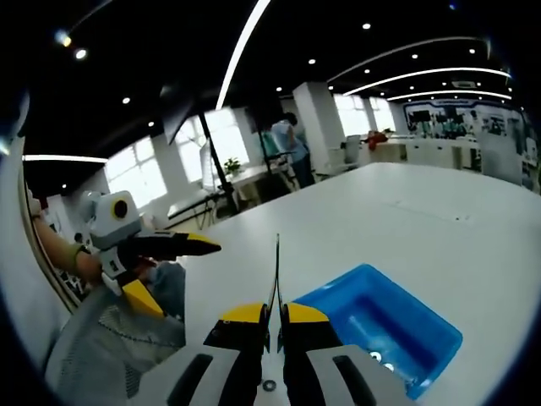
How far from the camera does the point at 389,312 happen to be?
15.6 cm

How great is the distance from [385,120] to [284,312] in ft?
22.815

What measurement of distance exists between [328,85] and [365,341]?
15.405ft

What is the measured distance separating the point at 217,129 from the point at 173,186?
1617 millimetres

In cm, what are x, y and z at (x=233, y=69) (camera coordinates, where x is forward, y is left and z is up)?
(186.8, 55.7, 209.6)

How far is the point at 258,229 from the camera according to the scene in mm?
539

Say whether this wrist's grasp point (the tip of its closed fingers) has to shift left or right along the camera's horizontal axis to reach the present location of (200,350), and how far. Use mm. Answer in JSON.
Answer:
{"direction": "left", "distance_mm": 31}

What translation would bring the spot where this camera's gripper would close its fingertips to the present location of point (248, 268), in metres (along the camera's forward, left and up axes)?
(0.235, 0.056, -0.047)

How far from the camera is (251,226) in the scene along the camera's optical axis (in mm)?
577

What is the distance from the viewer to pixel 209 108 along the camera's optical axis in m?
3.379

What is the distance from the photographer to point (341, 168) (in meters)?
1.979

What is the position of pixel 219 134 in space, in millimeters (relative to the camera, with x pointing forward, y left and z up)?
(3633, 1215, 1876)

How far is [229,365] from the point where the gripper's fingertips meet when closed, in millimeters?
85

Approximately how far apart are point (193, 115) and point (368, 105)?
5246mm

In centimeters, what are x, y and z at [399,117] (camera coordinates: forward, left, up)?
(462.6, -471.6, 369.9)

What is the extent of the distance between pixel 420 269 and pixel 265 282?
270 mm

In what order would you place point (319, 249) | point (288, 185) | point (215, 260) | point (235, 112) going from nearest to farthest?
point (319, 249), point (215, 260), point (288, 185), point (235, 112)

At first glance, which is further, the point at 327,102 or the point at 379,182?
the point at 327,102

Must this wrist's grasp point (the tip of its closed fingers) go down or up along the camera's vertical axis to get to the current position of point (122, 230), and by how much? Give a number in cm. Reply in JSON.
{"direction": "up", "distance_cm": 4.4}

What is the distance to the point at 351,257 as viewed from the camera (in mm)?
297

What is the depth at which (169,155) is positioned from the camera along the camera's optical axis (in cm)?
331.1

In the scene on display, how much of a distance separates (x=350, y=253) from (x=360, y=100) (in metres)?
6.021

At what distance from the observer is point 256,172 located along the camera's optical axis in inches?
87.25

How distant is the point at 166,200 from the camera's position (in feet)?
11.487

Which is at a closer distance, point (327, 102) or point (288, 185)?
point (288, 185)

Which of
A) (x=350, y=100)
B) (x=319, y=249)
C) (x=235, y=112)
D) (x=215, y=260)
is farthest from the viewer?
(x=350, y=100)

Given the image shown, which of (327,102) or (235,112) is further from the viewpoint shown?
(235,112)
